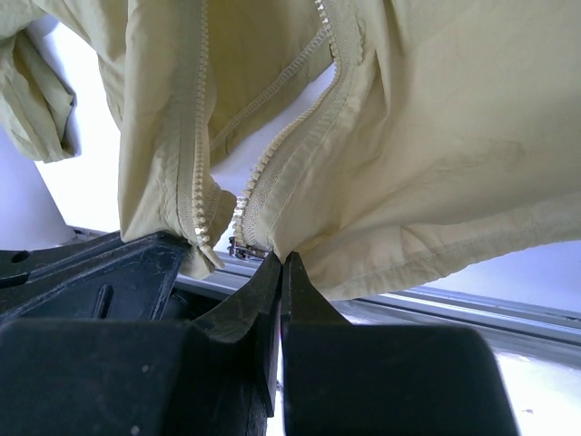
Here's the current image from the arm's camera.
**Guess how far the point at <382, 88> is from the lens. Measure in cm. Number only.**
18.8

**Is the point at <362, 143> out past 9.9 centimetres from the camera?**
yes

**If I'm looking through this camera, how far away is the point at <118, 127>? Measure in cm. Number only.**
31.3

